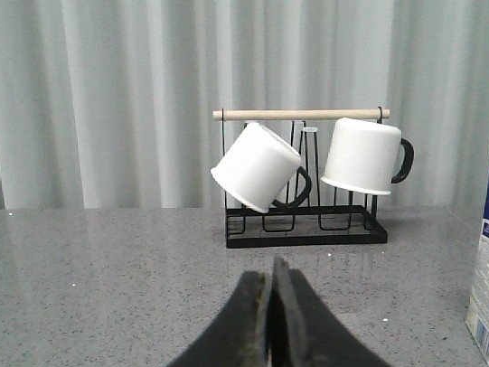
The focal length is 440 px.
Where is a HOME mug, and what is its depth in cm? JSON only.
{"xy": [254, 171], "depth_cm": 54.9}
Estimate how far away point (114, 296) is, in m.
0.485
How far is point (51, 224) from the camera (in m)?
0.689
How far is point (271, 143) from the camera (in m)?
0.543
